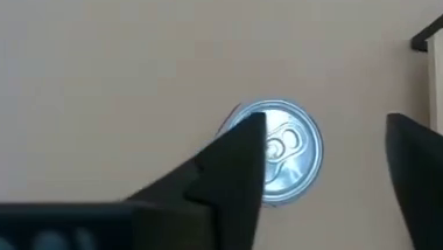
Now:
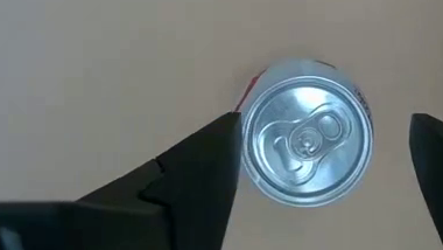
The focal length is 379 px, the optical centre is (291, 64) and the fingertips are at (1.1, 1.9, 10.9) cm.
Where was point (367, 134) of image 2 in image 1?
[317, 147]
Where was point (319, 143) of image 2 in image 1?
[282, 152]
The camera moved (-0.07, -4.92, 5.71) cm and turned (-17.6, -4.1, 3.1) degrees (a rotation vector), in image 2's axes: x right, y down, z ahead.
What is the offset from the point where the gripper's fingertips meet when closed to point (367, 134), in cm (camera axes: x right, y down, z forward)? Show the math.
Same point in image 1: (317, 147)
Lens distortion: small
Corrected for the turn = (317, 147) rotated by (17.6, 4.1, -3.1) degrees = (345, 27)
Shift in y = 27 − 134 = -107 px
Pixels from centre = 27 − 64 = -37 px
Depth = (focal length × move down − pixels from centre × move ahead) / shift = (379 × (-4.92) − (-37) × 5.71) / (-107) = (-1864.68 − (-211.27)) / (-107) = -1653.41 / (-107) = 15.5 cm
Right of the camera = (x − centre x) × depth / focal length = (367 − 291) × 15.5 / 379 = 3.1 cm
Down from the camera = (y − centre y) × depth / focal length = (134 − 64) × 15.5 / 379 = 2.9 cm
Offset = (right, down, depth) − fingertips = (3.1, 2.9, 15.5) − (1.1, 1.9, 10.9) = (2.0, 1.0, 4.6) cm
Between the fingers? no
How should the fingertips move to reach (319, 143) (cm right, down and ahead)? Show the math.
Same point in image 1: (282, 152)
Lens distortion: small
Corrected for the turn = (282, 152) rotated by (17.6, 4.1, -3.1) degrees = (311, 34)
Shift in y = 34 − 143 = -109 px
Pixels from centre = 34 − 64 = -30 px
Depth = (focal length × move down − pixels from centre × move ahead) / shift = (379 × (-4.92) − (-30) × 5.71) / (-109) = (-1864.68 − (-171.3)) / (-109) = -1693.38 / (-109) = 15.5 cm
Right of the camera = (x − centre x) × depth / focal length = (319 − 291) × 15.5 / 379 = 1.1 cm
Down from the camera = (y − centre y) × depth / focal length = (143 − 64) × 15.5 / 379 = 3.2 cm
Offset = (right, down, depth) − fingertips = (1.1, 3.2, 15.5) − (1.1, 1.9, 10.9) = (0.0, 1.3, 4.6) cm
Between the fingers? no
